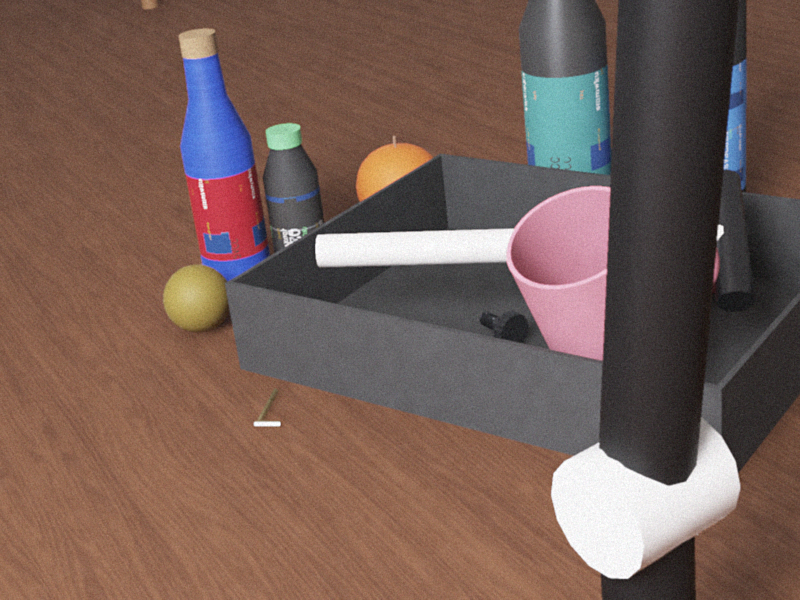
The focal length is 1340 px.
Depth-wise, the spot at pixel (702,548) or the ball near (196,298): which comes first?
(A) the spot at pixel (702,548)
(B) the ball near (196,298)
A
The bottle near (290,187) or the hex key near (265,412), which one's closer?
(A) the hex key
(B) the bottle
A
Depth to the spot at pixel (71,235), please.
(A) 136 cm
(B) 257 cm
A
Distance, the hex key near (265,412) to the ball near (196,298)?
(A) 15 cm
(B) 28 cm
A
